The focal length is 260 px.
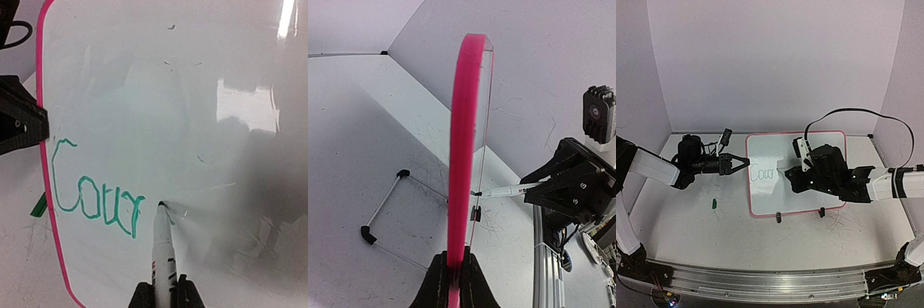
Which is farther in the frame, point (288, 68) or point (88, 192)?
point (88, 192)

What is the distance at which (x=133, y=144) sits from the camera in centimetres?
13.9

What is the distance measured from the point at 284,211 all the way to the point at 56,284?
0.289 metres

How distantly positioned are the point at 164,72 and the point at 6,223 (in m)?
0.374

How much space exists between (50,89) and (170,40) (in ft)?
0.289

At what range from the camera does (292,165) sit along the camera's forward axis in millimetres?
102

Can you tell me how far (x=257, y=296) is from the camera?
0.419 feet

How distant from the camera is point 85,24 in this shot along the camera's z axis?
132 millimetres

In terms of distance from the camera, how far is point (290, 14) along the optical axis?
85 mm

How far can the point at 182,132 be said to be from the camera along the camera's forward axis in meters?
0.124

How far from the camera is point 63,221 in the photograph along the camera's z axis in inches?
7.56

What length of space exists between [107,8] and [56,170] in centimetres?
11.4

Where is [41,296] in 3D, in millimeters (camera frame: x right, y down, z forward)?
(-145, 181, 278)

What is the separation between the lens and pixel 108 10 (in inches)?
4.85

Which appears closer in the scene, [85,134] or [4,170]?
[85,134]

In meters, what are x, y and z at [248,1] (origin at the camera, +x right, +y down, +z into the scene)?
(0.038, -0.064, 0.092)

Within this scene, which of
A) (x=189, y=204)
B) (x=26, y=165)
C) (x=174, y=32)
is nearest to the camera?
(x=174, y=32)

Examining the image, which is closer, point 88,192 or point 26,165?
point 88,192

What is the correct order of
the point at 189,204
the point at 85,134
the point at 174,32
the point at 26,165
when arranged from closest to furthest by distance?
the point at 174,32
the point at 189,204
the point at 85,134
the point at 26,165

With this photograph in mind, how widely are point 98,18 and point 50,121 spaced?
7.6cm

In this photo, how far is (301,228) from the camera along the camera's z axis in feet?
0.350

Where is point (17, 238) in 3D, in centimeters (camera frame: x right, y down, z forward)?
(-20.5, 12.5, 34.1)

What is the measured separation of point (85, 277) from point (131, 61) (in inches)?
6.99
